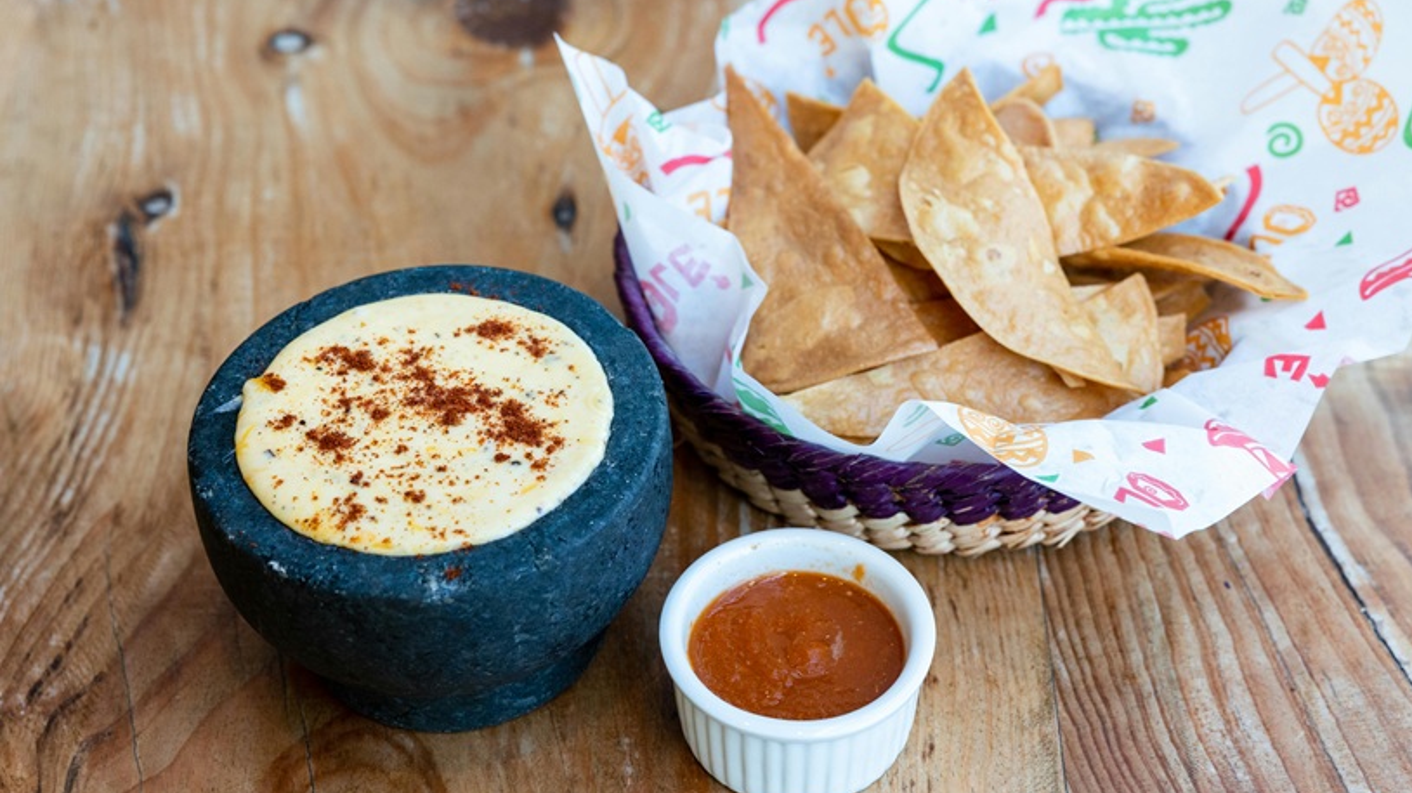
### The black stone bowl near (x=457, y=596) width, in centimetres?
Something like 11.6 cm.

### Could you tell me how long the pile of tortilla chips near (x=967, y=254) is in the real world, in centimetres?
My estimate is 17.5 cm.

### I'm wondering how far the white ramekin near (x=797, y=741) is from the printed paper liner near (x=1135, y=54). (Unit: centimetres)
The distance is about 29.4 cm.

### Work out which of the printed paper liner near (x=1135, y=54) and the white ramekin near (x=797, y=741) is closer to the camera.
Closer: the white ramekin

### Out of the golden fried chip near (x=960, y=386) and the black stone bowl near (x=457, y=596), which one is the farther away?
The golden fried chip sits farther back.

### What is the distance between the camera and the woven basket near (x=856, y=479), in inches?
The depth is 25.9 in.

